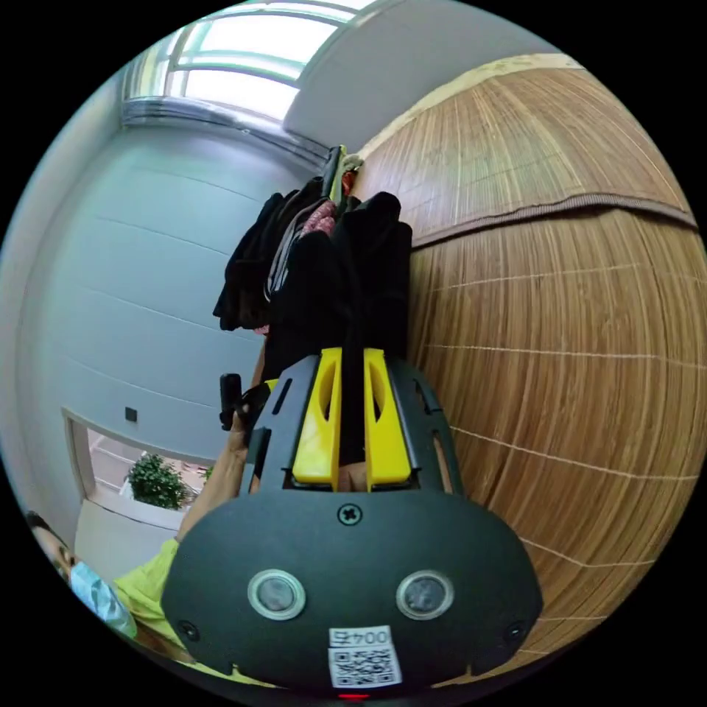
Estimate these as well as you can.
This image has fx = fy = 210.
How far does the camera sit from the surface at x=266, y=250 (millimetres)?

420

